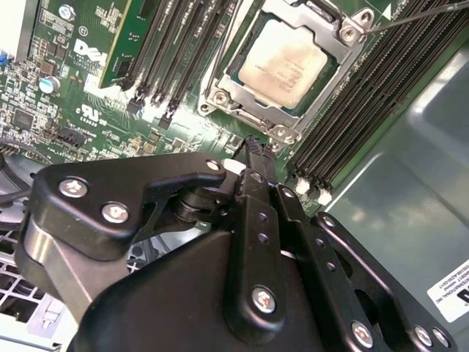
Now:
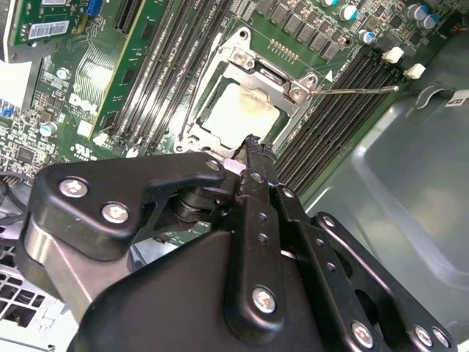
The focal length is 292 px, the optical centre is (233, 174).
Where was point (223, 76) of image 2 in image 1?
[261, 11]
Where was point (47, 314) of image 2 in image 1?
[51, 308]
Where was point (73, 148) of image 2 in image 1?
[79, 110]
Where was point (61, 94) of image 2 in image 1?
[64, 40]
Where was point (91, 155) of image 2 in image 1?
[100, 118]
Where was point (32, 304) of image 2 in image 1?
[33, 296]
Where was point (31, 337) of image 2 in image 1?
[33, 334]
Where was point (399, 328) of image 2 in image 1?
on the gripper
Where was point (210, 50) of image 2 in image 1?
out of view
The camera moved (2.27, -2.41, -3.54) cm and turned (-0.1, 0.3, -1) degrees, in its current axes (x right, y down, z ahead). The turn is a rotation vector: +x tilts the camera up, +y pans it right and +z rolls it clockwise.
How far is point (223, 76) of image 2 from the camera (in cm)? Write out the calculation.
In image 1: (261, 11)
Lens distortion: small
Corrected for the turn = (261, 11) rotated by (0.1, -0.3, 1) degrees = (262, 11)
Parallax in y = 11 − 76 = -65 px
Pixels from centre = 11 − 174 = -163 px
Depth = (focal length × move down − pixels from centre × move ahead) ÷ parallax = (292 × (-2.41) − (-163) × (-3.54)) ÷ (-65) = (-703.72 − 577.02) ÷ (-65) = -1280.74 ÷ (-65) = 19.7 cm
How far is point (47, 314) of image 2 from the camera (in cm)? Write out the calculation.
In image 1: (51, 308)
Lens distortion: small
Corrected for the turn = (51, 308) rotated by (0.1, -0.3, 1) degrees = (47, 305)
Parallax in y = 305 − 314 = -9 px, too small to triangulate
Estimated depth ≈ 23.3 cm
